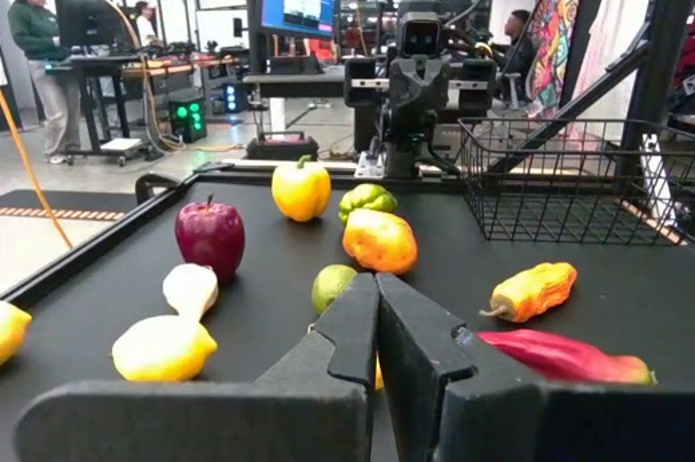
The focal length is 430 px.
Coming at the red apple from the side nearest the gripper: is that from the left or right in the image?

Right.

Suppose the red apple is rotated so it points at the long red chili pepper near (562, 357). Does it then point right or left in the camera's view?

Right.

